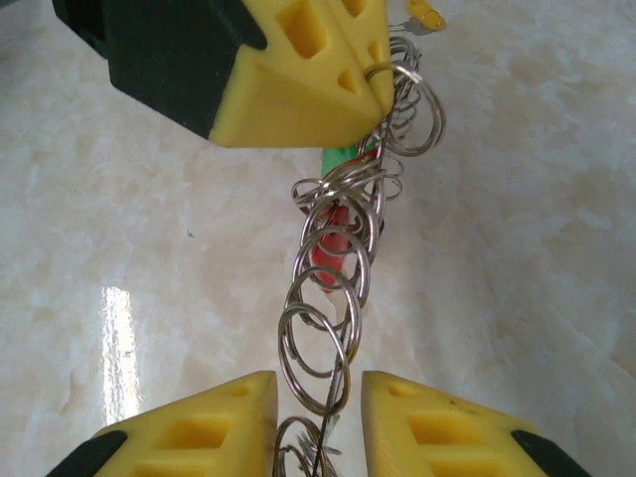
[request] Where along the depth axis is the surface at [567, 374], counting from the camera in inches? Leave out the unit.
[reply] 10.2
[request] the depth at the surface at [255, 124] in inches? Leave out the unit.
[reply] 3.4
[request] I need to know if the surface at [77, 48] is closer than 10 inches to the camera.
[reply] No.
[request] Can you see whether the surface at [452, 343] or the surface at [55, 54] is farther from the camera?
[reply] surface at [55, 54]
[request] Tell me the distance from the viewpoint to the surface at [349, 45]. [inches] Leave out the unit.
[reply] 3.4
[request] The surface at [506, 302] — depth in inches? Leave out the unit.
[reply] 10.9
